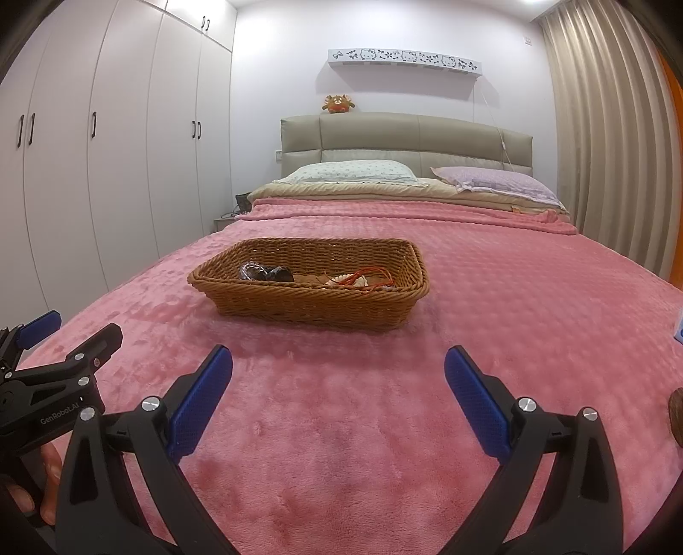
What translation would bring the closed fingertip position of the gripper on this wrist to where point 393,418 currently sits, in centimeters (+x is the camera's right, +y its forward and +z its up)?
(3.9, 4.8, -7.0)

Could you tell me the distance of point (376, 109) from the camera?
1.66 m

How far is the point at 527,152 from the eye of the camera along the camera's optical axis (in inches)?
57.04

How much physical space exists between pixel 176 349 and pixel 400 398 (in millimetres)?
239

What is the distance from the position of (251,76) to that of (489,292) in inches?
90.55

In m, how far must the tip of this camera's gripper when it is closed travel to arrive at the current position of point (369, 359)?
0.12

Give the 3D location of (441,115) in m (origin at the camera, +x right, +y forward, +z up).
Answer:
(0.760, 1.613, 1.224)

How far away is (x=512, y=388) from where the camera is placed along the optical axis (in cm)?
18.7

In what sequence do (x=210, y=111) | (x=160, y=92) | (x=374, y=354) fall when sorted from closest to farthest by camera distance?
(x=374, y=354) → (x=160, y=92) → (x=210, y=111)

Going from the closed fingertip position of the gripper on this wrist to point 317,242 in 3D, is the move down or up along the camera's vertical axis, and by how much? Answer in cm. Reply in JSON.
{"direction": "up", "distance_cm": 9.4}

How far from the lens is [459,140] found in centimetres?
150.5

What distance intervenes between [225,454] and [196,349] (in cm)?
14.0

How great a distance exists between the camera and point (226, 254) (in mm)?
375

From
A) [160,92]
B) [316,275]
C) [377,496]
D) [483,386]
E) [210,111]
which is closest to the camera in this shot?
[483,386]

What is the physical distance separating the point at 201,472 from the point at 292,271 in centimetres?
33.9

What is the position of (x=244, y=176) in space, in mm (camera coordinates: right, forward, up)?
(-794, 1957, 828)

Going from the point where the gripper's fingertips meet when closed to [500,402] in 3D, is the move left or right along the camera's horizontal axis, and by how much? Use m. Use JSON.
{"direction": "right", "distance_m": 0.050}

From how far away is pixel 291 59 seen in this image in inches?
60.54

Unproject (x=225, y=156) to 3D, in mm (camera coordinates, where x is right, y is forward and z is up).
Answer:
(-930, 1823, 974)

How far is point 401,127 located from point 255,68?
1.32 meters

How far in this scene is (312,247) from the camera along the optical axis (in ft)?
1.39

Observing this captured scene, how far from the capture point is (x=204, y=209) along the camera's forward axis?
64.68 inches

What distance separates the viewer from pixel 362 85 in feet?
5.23

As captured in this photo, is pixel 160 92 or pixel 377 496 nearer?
pixel 377 496

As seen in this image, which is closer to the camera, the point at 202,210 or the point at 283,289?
the point at 283,289

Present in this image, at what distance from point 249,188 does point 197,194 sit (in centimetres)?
54.1

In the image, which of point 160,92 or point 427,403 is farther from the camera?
point 160,92
